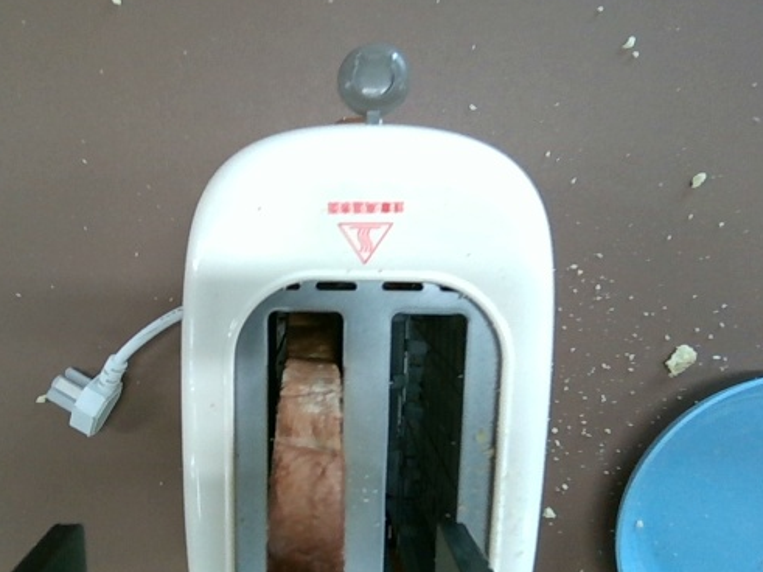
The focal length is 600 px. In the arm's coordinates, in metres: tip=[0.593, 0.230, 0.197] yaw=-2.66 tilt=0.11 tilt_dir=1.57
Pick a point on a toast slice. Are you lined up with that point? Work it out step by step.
Toast slice: at (308, 505)
Going straight down, the gripper lands at: (262, 537)
Error right in the picture ≈ 0.014 m
Error up in the picture ≈ 0.020 m
Picture right, in the arm's axes = (cos(yaw), sin(yaw)) = (cos(-2.66), sin(-2.66)) = (-0.886, -0.463)
Picture up, in the arm's axes = (-sin(yaw), cos(yaw)) = (0.463, -0.886)
Move = error right * picture right + error up * picture up = 0.014 * (-0.886, -0.463) + 0.020 * (0.463, -0.886) = (-0.003, -0.024) m
Target = tip + move = (0.593, 0.230) + (-0.003, -0.024) = (0.590, 0.206) m
Length of the move = sqrt((-0.003)^2 + (-0.024)^2) = 0.024 m
Lined up (within 0.02 m)? 0.024 >= 0.02, so no
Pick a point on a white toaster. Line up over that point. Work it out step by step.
White toaster: at (367, 271)
Going straight down, the gripper lands at: (262, 537)
Error right in the picture ≈ 0.031 m
Error up in the picture ≈ 0.067 m
Picture right, in the arm's axes = (cos(yaw), sin(yaw)) = (cos(-2.66), sin(-2.66)) = (-0.886, -0.463)
Picture up, in the arm's axes = (-sin(yaw), cos(yaw)) = (0.463, -0.886)
Move = error right * picture right + error up * picture up = 0.031 * (-0.886, -0.463) + 0.067 * (0.463, -0.886) = (0.004, -0.074) m
Target = tip + move = (0.593, 0.230) + (0.004, -0.074) = (0.597, 0.156) m
Length of the move = sqrt(0.004^2 + (-0.074)^2) = 0.074 m
Already lined up (within 0.02 m)? 0.074 >= 0.02, so no
